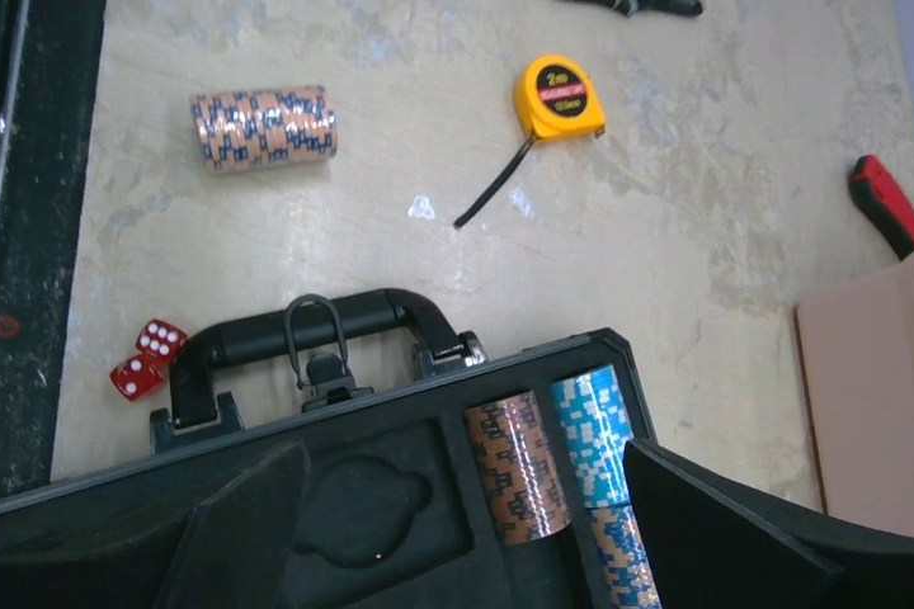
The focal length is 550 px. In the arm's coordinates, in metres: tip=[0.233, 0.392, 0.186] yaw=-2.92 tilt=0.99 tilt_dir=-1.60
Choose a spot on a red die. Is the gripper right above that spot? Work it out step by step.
Red die: pixel (137, 377)
Going straight down, the gripper lands at: (368, 440)
Error right in the picture ~ -0.106 m
Error up in the picture ~ 0.030 m
Picture right, in the arm's axes = (cos(yaw), sin(yaw)) = (cos(-2.92), sin(-2.92)) = (-0.976, -0.220)
Picture up, in the arm's axes = (-sin(yaw), cos(yaw)) = (0.220, -0.976)
Move = error right * picture right + error up * picture up = -0.106 * (-0.976, -0.220) + 0.030 * (0.220, -0.976) = (0.110, -0.006) m
Goal = tip + move = (0.233, 0.392) + (0.110, -0.006) = (0.343, 0.386) m
Distance to move = sqrt(0.110**2 + (-0.006)**2) = 0.110 m
Lined up (within 0.02 m)? 0.110 >= 0.02, so no
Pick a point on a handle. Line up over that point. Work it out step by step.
Handle: pixel (241, 341)
Going straight down, the gripper lands at: (368, 440)
Error right in the picture ~ -0.061 m
Error up in the picture ~ 0.049 m
Picture right, in the arm's axes = (cos(yaw), sin(yaw)) = (cos(-2.92), sin(-2.92)) = (-0.976, -0.220)
Picture up, in the arm's axes = (-sin(yaw), cos(yaw)) = (0.220, -0.976)
Move = error right * picture right + error up * picture up = -0.061 * (-0.976, -0.220) + 0.049 * (0.220, -0.976) = (0.070, -0.034) m
Goal = tip + move = (0.233, 0.392) + (0.070, -0.034) = (0.303, 0.358) m
Distance to move = sqrt(0.070**2 + (-0.034)**2) = 0.078 m
Lined up to begin with (within 0.02 m)? 0.078 >= 0.02, so no
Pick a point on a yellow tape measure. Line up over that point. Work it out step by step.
Yellow tape measure: pixel (556, 100)
Going straight down, the gripper lands at: (368, 440)
Error right in the picture ~ 0.123 m
Error up in the picture ~ 0.221 m
Picture right, in the arm's axes = (cos(yaw), sin(yaw)) = (cos(-2.92), sin(-2.92)) = (-0.976, -0.220)
Picture up, in the arm's axes = (-sin(yaw), cos(yaw)) = (0.220, -0.976)
Move = error right * picture right + error up * picture up = 0.123 * (-0.976, -0.220) + 0.221 * (0.220, -0.976) = (-0.071, -0.243) m
Goal = tip + move = (0.233, 0.392) + (-0.071, -0.243) = (0.162, 0.149) m
Distance to move = sqrt((-0.071)**2 + (-0.243)**2) = 0.253 m
Lined up to begin with (within 0.02 m)? 0.253 >= 0.02, so no
